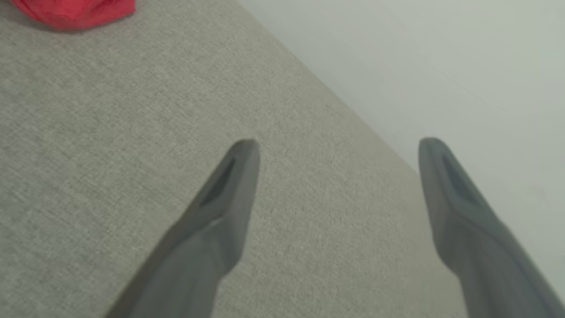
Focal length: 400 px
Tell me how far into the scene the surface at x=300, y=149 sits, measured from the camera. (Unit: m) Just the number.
0.341
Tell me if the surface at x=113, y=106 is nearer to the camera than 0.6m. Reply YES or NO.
YES.
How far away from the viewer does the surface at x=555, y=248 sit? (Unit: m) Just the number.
0.762
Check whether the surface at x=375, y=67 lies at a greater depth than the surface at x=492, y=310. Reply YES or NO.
YES.
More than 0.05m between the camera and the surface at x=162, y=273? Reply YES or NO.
YES.
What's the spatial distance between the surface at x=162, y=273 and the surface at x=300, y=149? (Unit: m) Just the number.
0.270
